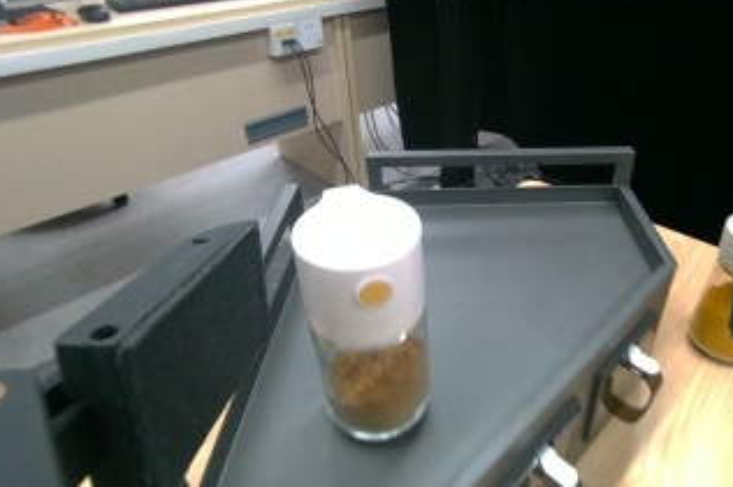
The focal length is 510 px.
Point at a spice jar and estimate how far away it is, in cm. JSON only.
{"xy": [356, 237], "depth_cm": 23.2}
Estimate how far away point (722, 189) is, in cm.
93.6
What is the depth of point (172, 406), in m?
0.068
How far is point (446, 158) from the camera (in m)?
0.478
